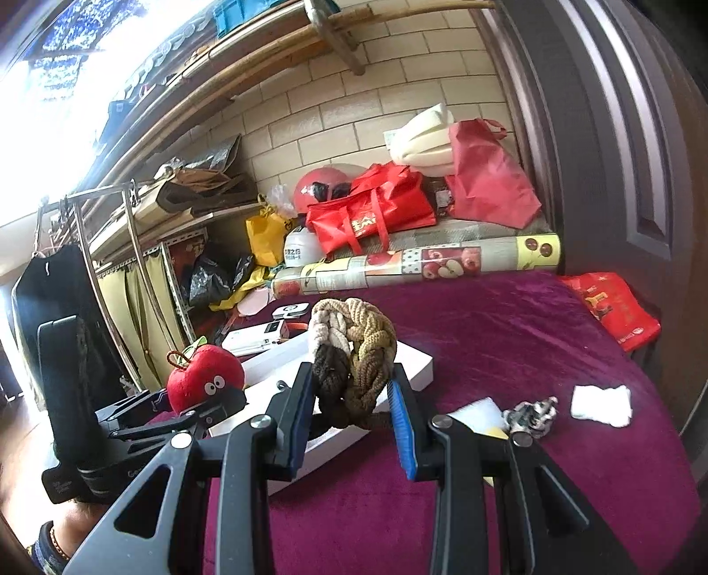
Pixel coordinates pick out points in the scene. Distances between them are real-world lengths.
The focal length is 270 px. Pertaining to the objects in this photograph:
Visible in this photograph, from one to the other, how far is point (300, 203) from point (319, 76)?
65.4 cm

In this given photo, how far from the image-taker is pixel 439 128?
69.3 centimetres

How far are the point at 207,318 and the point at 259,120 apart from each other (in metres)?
1.04

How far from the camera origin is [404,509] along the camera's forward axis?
0.20m

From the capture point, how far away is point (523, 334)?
1.322ft

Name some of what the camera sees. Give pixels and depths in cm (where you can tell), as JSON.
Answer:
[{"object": "patterned cloth scrap", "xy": [531, 414], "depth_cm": 21.4}, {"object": "braided rope knot", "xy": [354, 354]}, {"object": "white cloth", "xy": [600, 405]}]

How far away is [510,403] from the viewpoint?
28.8 centimetres

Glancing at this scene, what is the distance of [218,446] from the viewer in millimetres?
67

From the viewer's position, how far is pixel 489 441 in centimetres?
6.9

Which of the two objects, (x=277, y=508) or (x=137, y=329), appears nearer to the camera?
(x=277, y=508)

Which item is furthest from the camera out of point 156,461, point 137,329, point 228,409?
point 137,329

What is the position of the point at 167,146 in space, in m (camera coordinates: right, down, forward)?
(-1.181, -0.980, 1.237)

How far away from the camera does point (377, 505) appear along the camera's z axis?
0.21 meters

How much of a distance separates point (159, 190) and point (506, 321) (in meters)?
1.08

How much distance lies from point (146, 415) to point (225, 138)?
1.48 metres

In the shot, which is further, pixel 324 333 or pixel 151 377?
pixel 151 377

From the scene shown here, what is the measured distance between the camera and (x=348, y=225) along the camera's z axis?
2.738ft

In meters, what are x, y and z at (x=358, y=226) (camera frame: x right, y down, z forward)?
(0.022, -0.226, 0.823)
